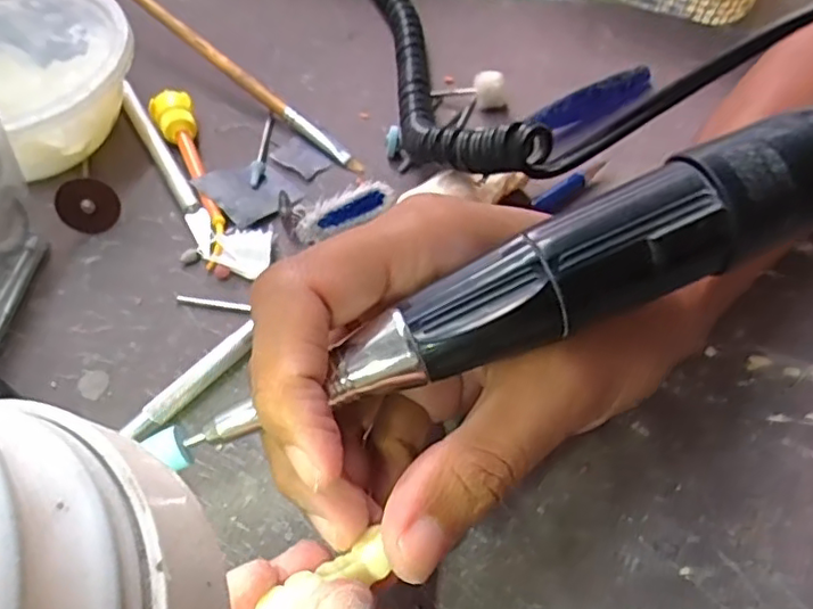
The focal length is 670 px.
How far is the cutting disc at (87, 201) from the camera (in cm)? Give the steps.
Edges: (53, 205), (121, 205)
Physical size ≈ 2.6 cm
Size in pixels = 121 - 53 = 68 px
Distance from the camera = focal length × physical size / size in pixels = 670 × 2.6 / 68 = 25.6 cm
